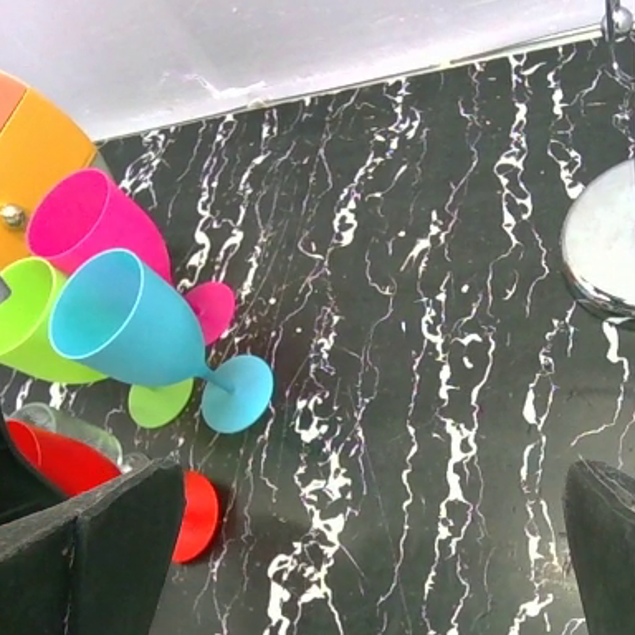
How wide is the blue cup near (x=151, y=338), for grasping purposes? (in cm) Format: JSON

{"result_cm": 11}

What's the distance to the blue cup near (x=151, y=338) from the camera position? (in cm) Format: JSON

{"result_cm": 44}

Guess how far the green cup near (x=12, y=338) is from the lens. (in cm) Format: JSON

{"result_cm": 50}

